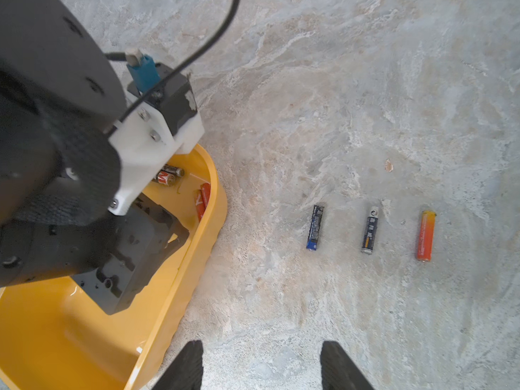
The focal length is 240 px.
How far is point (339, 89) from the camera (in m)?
0.27
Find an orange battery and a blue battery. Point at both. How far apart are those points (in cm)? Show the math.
Orange battery: at (425, 242), depth ≈ 21.4 cm
Blue battery: at (312, 242), depth ≈ 23.4 cm
Difference in the image plane ≈ 9.7 cm
Depth difference = 23.4 - 21.4 = 2.0 cm
Total distance = √(difference in the image plane² + depth difference²) = √(9.7² + 2.0²) = 9.9 cm
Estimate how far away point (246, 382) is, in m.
0.23
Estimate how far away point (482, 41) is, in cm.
24.6
